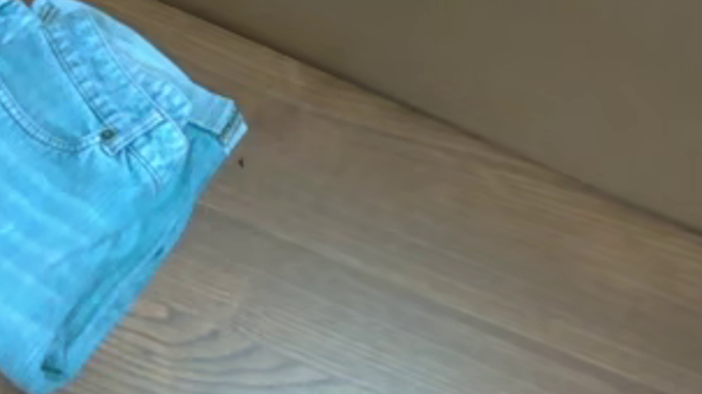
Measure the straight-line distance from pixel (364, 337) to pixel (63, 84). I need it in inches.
11.8 inches
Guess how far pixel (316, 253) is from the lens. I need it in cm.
60.4 centimeters
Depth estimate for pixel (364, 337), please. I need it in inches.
23.1 inches
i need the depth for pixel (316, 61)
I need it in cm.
67.2 centimeters
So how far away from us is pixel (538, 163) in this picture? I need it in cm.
70.5 centimeters
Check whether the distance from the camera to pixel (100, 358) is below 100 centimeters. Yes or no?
yes
